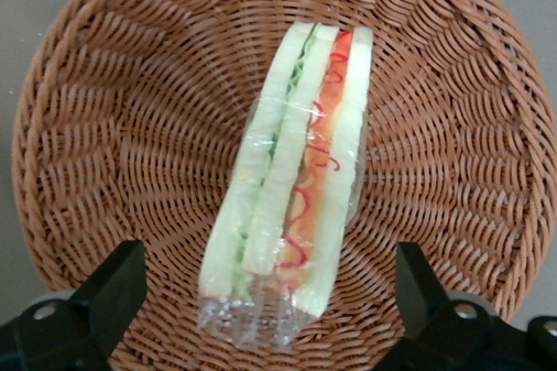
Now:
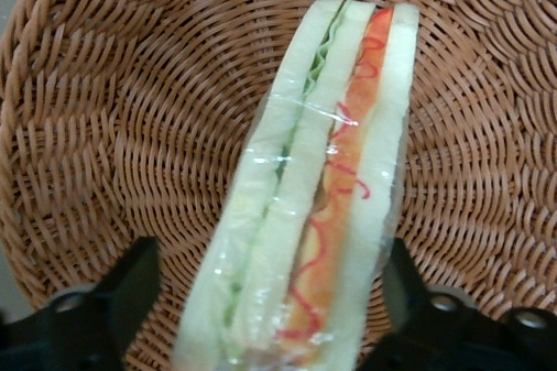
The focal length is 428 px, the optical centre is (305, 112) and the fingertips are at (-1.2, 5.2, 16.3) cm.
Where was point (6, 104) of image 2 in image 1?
[36, 110]
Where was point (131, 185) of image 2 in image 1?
[134, 183]
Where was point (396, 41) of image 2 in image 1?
[356, 55]
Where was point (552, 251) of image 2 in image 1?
[484, 221]
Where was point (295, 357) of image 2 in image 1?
[291, 279]
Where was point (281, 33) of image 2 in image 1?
[264, 51]
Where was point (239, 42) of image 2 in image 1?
[229, 59]
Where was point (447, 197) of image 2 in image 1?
[401, 182]
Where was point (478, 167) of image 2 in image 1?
[424, 157]
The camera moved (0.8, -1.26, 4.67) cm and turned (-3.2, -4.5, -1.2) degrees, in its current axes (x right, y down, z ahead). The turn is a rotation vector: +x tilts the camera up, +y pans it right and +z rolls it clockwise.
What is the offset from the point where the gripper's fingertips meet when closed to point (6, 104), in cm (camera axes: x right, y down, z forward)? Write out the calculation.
Match in image 1: (36, 110)
Lens distortion: small
With the camera's turn undone = (36, 110) rotated by (3.2, 4.5, 1.2) degrees = (81, 82)
Shift in x = 81 − 6 = 75 px
Pixels from centre = 81 − 305 = -224 px
Depth = (focal length × move right − pixels from centre × move ahead) ÷ shift = (428 × 0.8 − (-224) × 4.67) ÷ 75 = (342.4 − (-1046.08)) ÷ 75 = 1388.48 ÷ 75 = 18.5 cm
Right of the camera ≈ -13.1 cm
Down from the camera ≈ -0.4 cm
From the fingertips = (right, down, depth) − fingertips = (-13.1, -0.4, 18.5) − (-1.2, 5.2, 16.3) = (-11.9, -5.6, 2.2) cm
Between the fingers? no
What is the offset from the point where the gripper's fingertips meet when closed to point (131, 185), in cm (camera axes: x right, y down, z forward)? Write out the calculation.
Match in image 1: (134, 183)
Lens distortion: small
With the camera's turn undone = (134, 183) rotated by (3.2, 4.5, 1.2) degrees = (172, 154)
Shift in x = 172 − 131 = 41 px
Pixels from centre = 172 − 305 = -133 px
Depth = (focal length × move right − pixels from centre × move ahead) ÷ shift = (428 × 0.8 − (-133) × 4.67) ÷ 41 = (342.4 − (-621.11)) ÷ 41 = 963.51 ÷ 41 = 23.5 cm
Right of the camera = (x − centre x) × depth ÷ focal length = (131 − 305) × 23.5 ÷ 428 = -9.6 cm
Down from the camera = (y − centre y) × depth ÷ focal length = (185 − 112) × 23.5 ÷ 428 = 4.0 cm
From the fingertips = (right, down, depth) − fingertips = (-9.6, 4.0, 23.5) − (-1.2, 5.2, 16.3) = (-8.4, -1.2, 7.2) cm
Between the fingers? no
